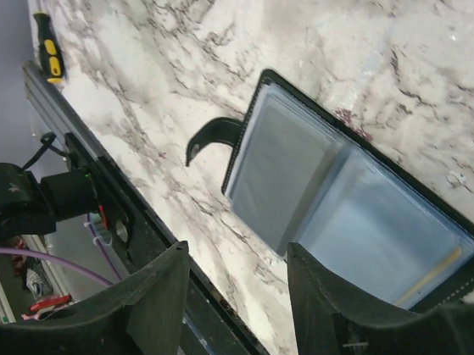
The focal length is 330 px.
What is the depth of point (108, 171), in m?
0.441
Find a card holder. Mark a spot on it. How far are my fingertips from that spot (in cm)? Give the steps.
Where the fingertips would meet: pixel (237, 249), depth ≈ 14.9 cm
Card holder: pixel (297, 163), depth ≈ 19.1 cm
Ahead = object depth - fingertip depth = 19.1 - 14.9 = 4.2 cm
Right of the fingertips ≈ 3.3 cm
Down from the fingertips ≈ -4.4 cm
Total distance = √(ahead² + right² + down²) = √(4.2² + 3.3² + (-4.4)²) = 6.9 cm
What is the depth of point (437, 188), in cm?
15.1
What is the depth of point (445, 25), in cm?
13.1
